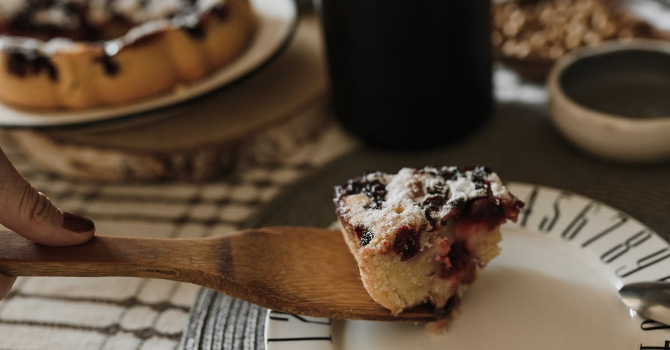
front-most of the wooden cutting board, the slice of berry cake = the slice of berry cake
further back: the point at (6, 259) or the point at (178, 229) = the point at (178, 229)
d(the point at (254, 133), the wooden cutting board at (200, 126)) = 0.04 m
the point at (457, 260) depth from viewpoint = 0.40 m
the point at (254, 133) observed depth = 0.54 m
estimated 3D distance, the slice of berry cake at (422, 232) to the point at (6, 259) = 0.17 m
the point at (457, 260) / the point at (178, 229) distance = 0.17 m
